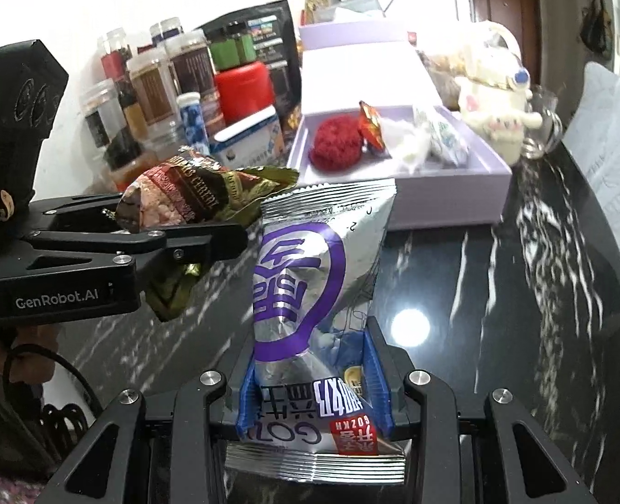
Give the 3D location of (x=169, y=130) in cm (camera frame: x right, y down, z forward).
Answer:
(-19.0, -16.4, 32.5)

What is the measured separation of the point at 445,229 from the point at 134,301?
260 mm

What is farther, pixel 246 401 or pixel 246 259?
pixel 246 259

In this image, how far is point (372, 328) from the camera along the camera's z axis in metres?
0.101

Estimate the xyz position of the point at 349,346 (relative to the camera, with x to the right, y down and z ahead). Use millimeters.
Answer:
(14, 33, 95)

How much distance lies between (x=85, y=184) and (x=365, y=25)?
0.613m

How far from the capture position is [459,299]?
0.196 meters

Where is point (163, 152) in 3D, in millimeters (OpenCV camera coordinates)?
(-200, -134, 332)

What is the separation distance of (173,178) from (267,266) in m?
0.069

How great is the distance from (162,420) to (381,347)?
74 millimetres

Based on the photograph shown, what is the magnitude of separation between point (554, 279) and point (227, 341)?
28.7 cm

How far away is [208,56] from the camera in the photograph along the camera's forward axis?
1.059ft

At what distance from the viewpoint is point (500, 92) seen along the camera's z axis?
9.36 inches

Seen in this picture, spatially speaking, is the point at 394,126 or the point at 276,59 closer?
the point at 394,126

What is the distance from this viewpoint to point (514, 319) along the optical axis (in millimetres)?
171

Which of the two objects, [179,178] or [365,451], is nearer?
[365,451]

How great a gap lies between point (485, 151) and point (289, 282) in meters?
0.286

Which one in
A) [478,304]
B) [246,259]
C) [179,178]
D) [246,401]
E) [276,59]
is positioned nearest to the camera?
[246,401]

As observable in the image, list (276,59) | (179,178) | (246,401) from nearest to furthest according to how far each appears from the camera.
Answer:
(246,401)
(179,178)
(276,59)

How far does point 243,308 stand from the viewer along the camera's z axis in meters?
0.230

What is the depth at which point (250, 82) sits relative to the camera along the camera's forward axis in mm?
381

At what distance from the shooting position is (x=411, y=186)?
23.3 cm

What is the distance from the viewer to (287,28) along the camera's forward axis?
0.415m
